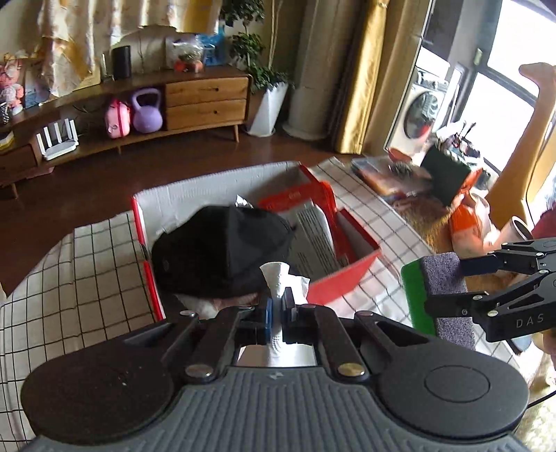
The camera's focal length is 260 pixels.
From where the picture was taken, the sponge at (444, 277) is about 18.9 centimeters away.
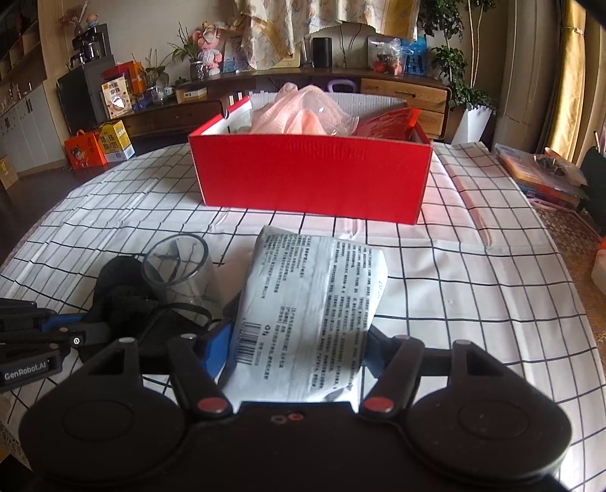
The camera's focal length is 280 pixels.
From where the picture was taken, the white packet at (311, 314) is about 12.6 centimeters away.
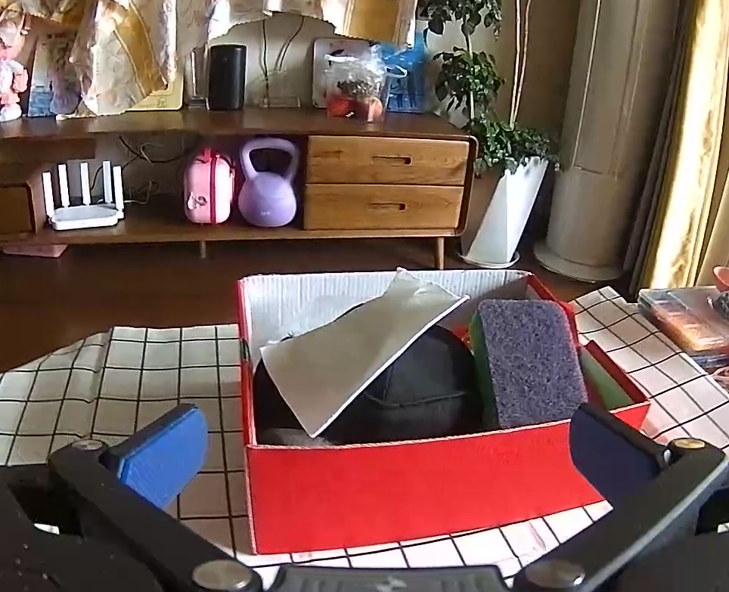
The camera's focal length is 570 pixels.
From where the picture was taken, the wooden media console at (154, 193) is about 183.3 centimeters away.
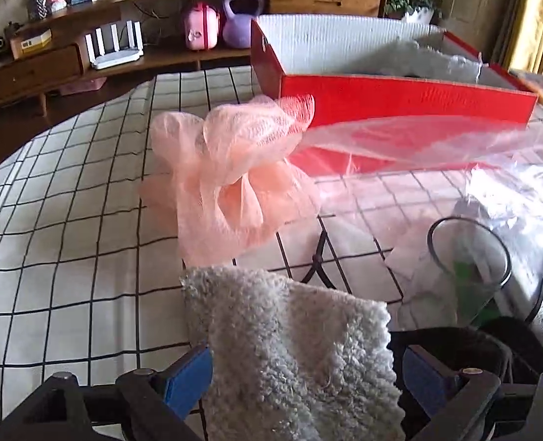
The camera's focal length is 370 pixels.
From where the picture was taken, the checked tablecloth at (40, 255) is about 28.2 centimeters away.
